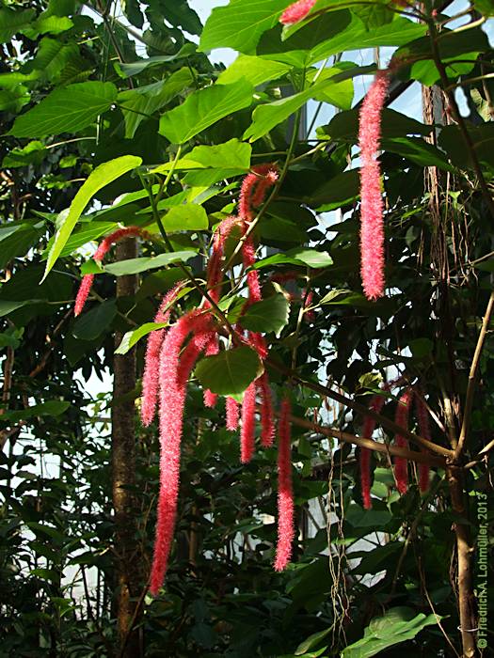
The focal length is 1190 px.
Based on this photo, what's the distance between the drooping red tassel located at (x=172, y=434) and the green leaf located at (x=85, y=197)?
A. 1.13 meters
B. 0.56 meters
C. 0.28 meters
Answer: C. 0.28 meters
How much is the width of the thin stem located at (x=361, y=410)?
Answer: 0.01 meters
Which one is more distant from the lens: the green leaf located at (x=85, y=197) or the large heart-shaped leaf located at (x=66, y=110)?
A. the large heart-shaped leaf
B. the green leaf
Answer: A. the large heart-shaped leaf
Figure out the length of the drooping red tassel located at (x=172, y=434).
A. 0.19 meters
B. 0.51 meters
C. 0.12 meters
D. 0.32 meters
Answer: D. 0.32 meters
